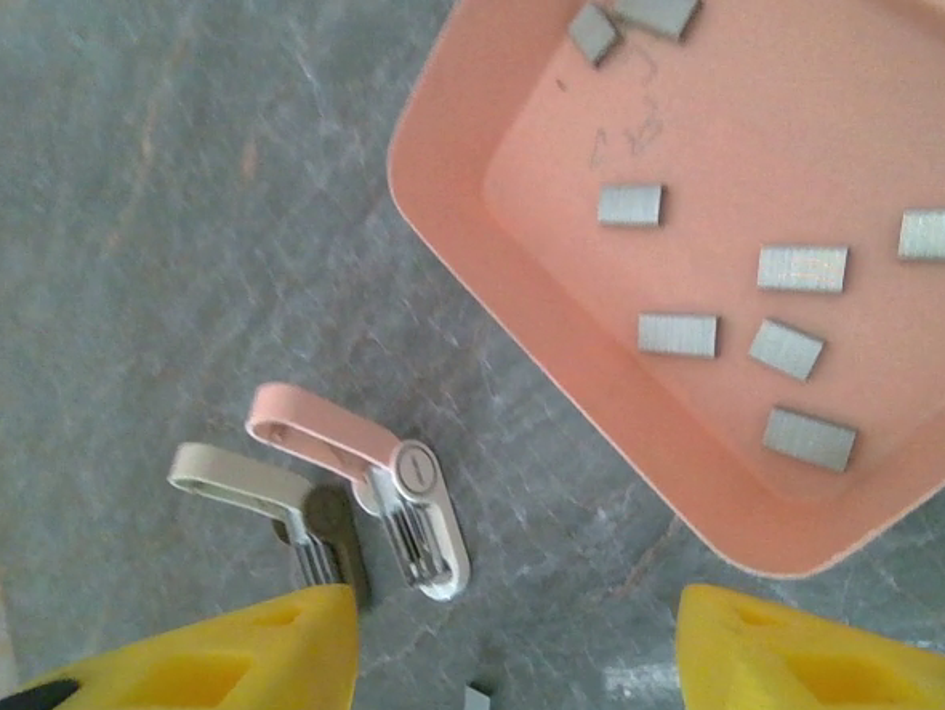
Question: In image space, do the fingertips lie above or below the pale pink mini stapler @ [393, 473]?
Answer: Below.

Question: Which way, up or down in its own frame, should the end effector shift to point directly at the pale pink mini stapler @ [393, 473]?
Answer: Down.

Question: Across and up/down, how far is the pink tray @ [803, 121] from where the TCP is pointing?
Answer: Right by 8.0 centimeters / up by 6.1 centimeters.

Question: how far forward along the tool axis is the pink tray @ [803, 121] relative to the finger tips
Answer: 12.0 centimeters.

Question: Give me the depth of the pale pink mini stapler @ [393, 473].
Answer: 24.5 centimeters.

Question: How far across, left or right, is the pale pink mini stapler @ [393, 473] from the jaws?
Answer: Left by 4.8 centimeters.

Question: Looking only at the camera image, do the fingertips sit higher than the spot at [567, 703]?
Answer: Yes.

